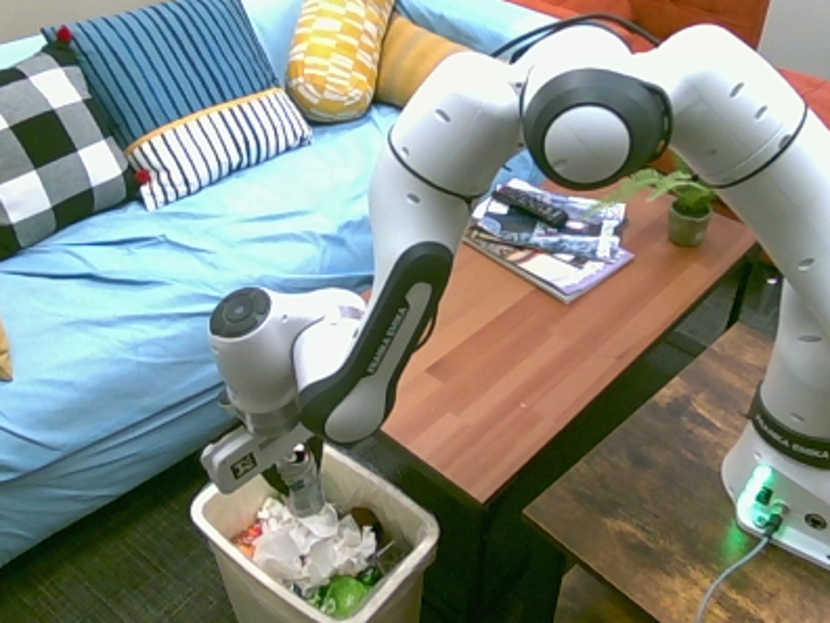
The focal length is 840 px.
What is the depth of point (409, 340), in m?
0.83
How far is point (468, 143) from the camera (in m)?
0.75
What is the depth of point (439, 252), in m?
0.79
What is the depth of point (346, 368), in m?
0.83
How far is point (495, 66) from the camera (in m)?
0.76
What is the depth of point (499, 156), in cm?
76.9
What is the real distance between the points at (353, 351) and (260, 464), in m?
0.28
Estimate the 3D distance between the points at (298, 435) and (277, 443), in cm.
3.0
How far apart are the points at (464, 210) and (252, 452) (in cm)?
42.0
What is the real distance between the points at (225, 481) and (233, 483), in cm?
1.6
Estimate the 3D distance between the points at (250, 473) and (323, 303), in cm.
25.1
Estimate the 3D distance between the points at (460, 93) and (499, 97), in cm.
3.5
